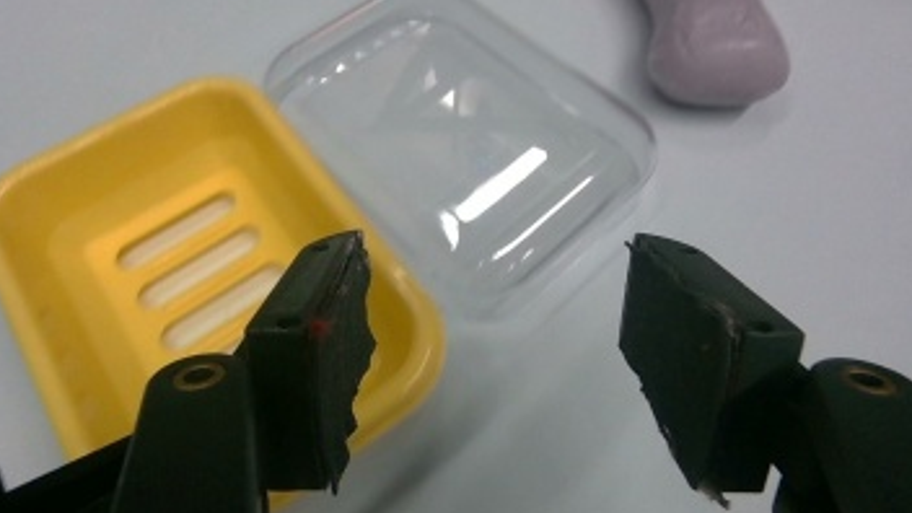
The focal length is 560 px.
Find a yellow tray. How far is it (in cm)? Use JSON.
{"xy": [141, 229], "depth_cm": 18.9}
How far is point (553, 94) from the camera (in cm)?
22.8
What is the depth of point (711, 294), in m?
0.079
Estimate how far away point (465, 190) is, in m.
0.207
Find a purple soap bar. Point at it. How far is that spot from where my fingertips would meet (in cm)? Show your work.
Where the fingertips would meet: pixel (493, 296), depth ~ 11.4 cm
Purple soap bar: pixel (718, 58), depth ~ 20.1 cm
Ahead = object depth - fingertip depth = 20.1 - 11.4 = 8.7 cm
Right of the fingertips ~ 8.8 cm
Down from the fingertips ~ -8.0 cm
Distance = sqrt(ahead**2 + right**2 + down**2) = sqrt(8.7**2 + 8.8**2 + (-8.0)**2) = 14.7 cm
